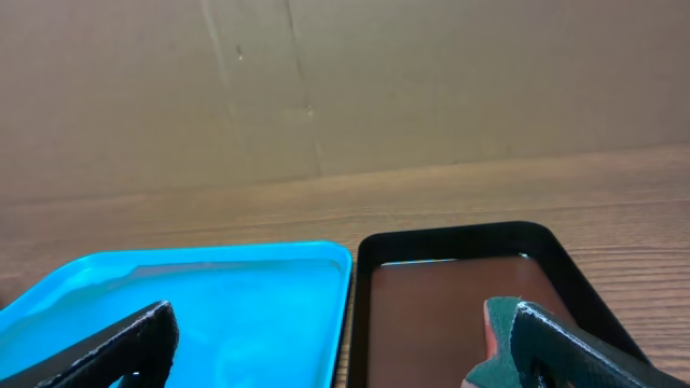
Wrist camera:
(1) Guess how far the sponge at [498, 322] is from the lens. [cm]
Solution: 28.0 cm.
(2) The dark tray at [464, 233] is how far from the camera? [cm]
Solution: 36.5 cm.
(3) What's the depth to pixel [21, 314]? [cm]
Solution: 41.7 cm.
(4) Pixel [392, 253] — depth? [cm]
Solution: 38.6 cm.
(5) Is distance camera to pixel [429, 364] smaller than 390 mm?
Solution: Yep.
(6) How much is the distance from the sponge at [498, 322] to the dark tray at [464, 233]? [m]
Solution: 0.105 m.
